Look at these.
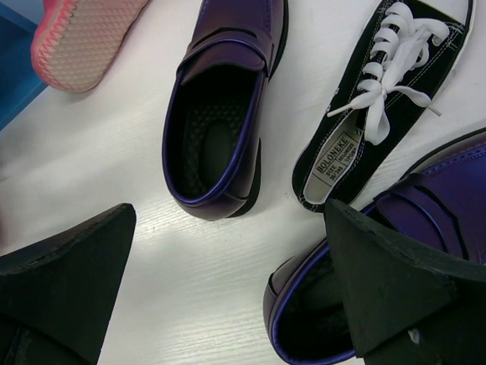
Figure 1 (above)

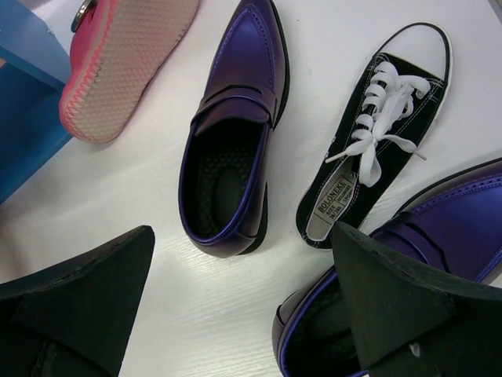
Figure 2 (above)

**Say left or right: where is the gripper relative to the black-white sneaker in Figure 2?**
left

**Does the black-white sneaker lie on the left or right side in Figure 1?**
right

